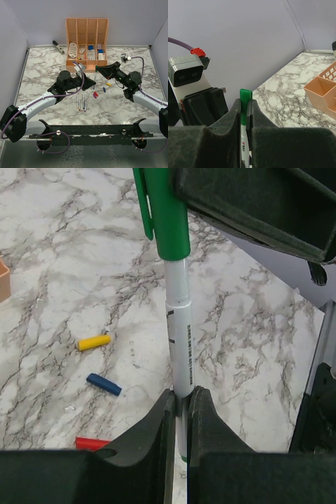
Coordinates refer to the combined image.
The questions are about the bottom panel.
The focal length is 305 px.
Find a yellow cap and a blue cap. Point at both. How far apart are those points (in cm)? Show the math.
Yellow cap: at (94, 342), depth ≈ 37.8 cm
Blue cap: at (105, 385), depth ≈ 35.8 cm
Offset across the image ≈ 5.4 cm
Depth offset = 37.8 − 35.8 = 2.0 cm
Straight-line distance = √(offset across the image² + depth offset²) = √(5.4² + 2.0²) = 5.8 cm
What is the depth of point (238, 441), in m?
0.085
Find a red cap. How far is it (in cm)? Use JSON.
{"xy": [92, 443], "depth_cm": 31.9}
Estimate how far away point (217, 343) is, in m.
0.486
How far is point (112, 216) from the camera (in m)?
0.526
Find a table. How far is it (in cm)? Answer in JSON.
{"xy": [259, 347], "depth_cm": 52.5}
